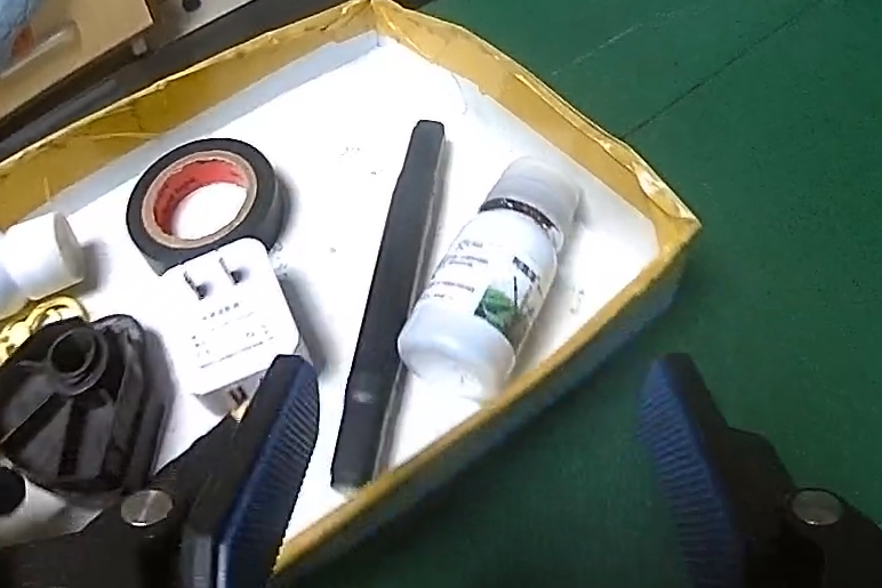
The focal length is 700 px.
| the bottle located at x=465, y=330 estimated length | 8.1 cm |
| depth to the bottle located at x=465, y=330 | 19.1 cm |
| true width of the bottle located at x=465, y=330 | 3.2 cm |
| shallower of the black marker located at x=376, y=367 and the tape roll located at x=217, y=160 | The black marker |
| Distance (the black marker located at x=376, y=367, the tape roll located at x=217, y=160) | 11.1 cm |
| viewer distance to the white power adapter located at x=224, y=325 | 20.2 cm |
